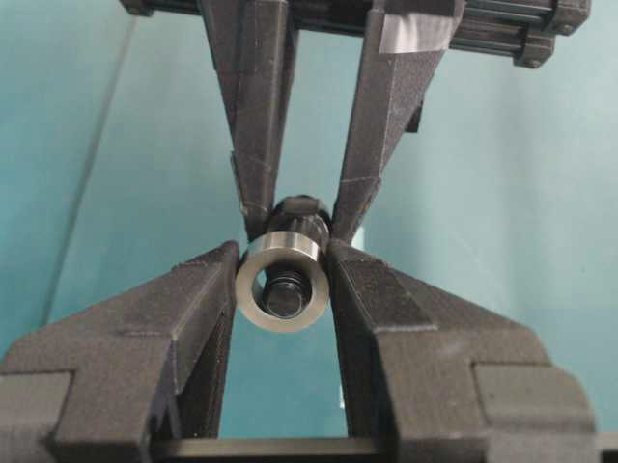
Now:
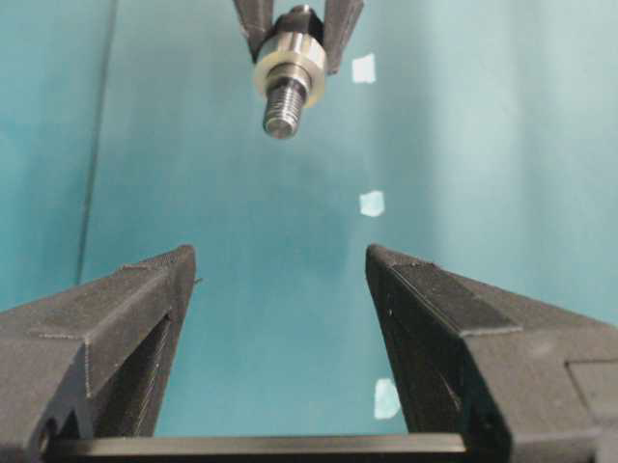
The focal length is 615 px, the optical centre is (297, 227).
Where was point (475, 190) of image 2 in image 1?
hidden
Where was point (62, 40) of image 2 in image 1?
[35, 167]
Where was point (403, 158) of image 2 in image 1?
hidden
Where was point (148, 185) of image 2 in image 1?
hidden
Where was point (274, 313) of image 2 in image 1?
out of view
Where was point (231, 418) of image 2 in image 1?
out of view
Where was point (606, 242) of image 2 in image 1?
out of view
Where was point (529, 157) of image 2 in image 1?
hidden
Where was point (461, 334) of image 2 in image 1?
on the gripper
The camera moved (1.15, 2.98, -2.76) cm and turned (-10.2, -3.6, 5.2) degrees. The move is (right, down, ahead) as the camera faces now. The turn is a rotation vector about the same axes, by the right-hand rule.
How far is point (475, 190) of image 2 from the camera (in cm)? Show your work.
Match in image 1: hidden, so can't triangulate
Depth ≈ 30.6 cm
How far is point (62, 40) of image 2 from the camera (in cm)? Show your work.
Match in image 1: (35, 167)
Lens distortion: small
With the camera's turn undone = (35, 167) rotated by (10.2, 3.6, -5.2) degrees = (63, 79)
Shift in y = 79 - 40 = 39 px
Pixels from centre = 79 - 227 = -148 px
Depth = (focal length * move down - pixels from centre * move ahead) / shift = (615 * 2.98 - (-148) * (-2.76)) / 39 = (1832.7 - 408.48) / 39 = 1424.22 / 39 = 36.5 cm
